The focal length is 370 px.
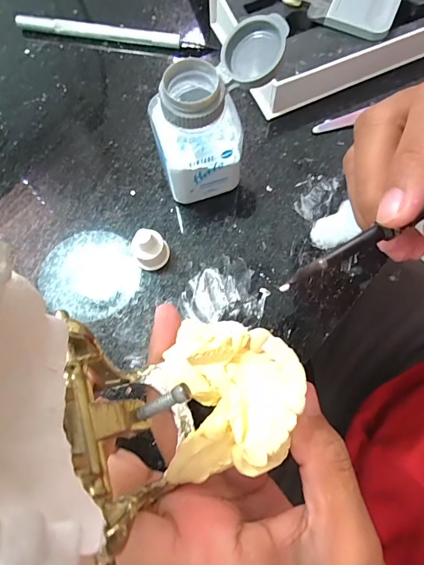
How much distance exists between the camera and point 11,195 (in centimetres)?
22.2

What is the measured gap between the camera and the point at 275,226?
0.214m

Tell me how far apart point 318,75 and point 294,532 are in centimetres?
23.1

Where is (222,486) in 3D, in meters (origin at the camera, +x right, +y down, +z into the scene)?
(0.005, 0.085, 0.153)

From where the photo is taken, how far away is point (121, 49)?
25.6cm

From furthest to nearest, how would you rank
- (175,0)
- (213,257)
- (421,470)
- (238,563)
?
(421,470) > (175,0) > (213,257) > (238,563)

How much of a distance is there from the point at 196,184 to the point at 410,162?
10.8 centimetres

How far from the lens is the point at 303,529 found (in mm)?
133

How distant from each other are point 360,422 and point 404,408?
47 mm

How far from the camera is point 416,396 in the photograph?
380mm

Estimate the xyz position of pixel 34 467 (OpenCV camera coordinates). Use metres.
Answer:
(-0.041, 0.042, 0.084)

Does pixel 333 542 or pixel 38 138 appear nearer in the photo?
pixel 333 542

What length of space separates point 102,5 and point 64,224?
0.173 meters

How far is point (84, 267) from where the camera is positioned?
0.688 feet

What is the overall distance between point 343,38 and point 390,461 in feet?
1.096

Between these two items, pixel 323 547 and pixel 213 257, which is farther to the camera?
pixel 213 257

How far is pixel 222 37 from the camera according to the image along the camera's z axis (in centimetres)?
25.5

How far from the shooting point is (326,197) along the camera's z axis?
0.218 m

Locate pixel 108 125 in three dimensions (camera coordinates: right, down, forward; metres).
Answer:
(-0.067, -0.101, 0.236)

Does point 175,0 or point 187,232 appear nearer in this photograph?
point 187,232

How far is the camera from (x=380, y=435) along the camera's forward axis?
360 millimetres

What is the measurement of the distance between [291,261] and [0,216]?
0.174 metres

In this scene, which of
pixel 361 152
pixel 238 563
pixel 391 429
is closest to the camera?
pixel 238 563
